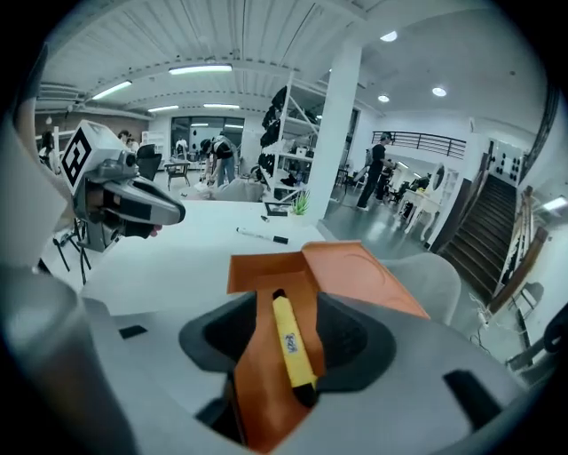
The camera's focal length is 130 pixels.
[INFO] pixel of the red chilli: not in frame
